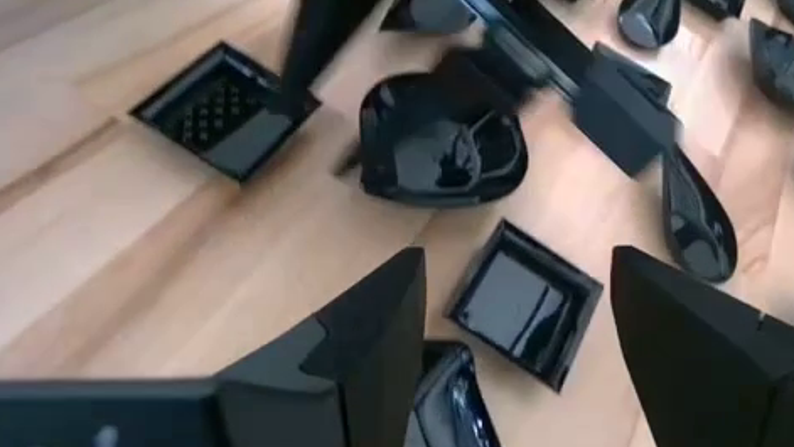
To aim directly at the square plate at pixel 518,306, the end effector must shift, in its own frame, down.
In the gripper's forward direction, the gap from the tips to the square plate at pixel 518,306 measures 13.2 cm.
